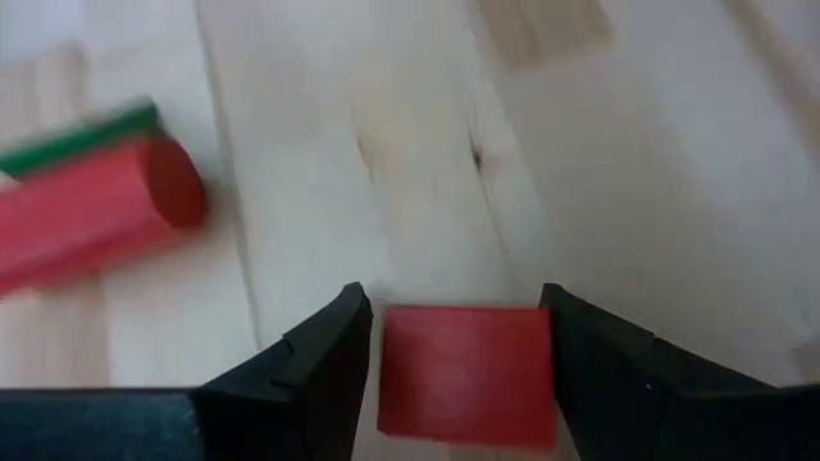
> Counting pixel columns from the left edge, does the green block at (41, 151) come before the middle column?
yes
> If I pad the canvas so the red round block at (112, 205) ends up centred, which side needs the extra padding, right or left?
left
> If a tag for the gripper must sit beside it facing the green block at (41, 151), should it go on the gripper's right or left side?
left
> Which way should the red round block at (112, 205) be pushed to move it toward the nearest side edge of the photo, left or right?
left
